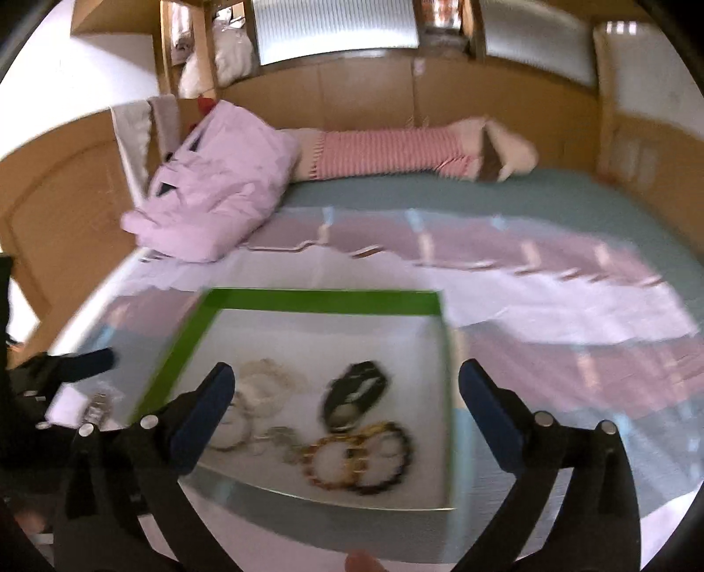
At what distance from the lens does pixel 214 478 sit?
7.43 inches

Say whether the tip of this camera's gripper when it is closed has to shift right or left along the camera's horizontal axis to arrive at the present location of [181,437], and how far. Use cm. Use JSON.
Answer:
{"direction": "left", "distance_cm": 5.1}

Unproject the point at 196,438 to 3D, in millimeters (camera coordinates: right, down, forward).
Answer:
(-49, 49, 67)

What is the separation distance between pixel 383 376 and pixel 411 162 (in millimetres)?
805

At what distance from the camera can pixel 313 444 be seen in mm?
216

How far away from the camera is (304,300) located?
0.977 ft

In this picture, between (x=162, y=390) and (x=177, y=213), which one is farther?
(x=177, y=213)

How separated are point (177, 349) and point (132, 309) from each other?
0.29 m

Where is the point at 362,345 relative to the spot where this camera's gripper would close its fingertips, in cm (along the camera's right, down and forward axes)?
(1.5, 3.2, 17.8)

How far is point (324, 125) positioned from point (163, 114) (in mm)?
651

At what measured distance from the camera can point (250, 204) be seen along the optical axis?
23.10 inches

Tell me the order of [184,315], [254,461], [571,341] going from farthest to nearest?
[184,315] > [571,341] > [254,461]

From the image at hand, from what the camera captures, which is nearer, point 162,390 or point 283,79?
point 162,390

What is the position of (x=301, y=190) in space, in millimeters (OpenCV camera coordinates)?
(-152, -309, 826)

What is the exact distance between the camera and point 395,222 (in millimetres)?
542

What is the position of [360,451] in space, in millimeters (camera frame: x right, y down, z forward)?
(10, 145, 206)

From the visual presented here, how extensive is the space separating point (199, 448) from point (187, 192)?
0.64 m

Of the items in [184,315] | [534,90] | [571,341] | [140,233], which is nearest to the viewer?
[571,341]

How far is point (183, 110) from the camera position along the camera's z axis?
2.250ft

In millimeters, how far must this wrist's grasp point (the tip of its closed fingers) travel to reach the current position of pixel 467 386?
58

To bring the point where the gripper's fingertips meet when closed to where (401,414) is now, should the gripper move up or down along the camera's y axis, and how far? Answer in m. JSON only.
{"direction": "down", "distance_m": 0.086}

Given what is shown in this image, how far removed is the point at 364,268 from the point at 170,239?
0.41 meters

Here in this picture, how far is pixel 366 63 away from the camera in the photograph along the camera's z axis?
811mm

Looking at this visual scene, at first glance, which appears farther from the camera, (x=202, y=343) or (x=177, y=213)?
(x=177, y=213)

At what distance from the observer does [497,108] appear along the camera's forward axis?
2.794 ft

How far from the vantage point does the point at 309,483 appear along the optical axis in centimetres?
18.8

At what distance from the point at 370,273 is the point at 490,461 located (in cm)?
30.4
